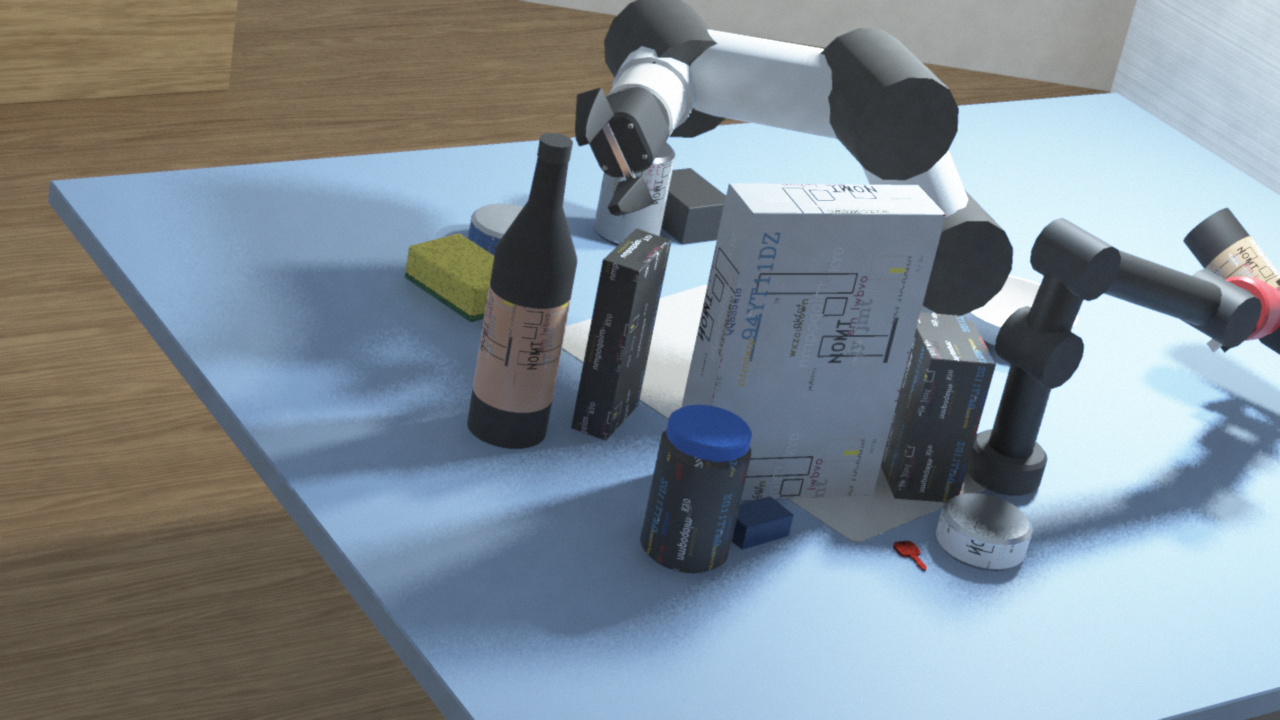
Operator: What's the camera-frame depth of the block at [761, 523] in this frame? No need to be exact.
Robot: 2.2 m.
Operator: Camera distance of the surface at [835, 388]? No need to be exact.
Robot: 2.2 m.
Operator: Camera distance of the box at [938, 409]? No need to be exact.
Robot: 2.3 m.
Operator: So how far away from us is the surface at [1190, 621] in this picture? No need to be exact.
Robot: 2.2 m.
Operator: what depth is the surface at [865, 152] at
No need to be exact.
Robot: 2.3 m.
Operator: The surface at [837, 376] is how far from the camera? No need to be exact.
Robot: 2.2 m.
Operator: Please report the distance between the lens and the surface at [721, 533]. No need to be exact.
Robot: 2.1 m.
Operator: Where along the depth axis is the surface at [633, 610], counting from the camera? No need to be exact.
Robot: 2.1 m.
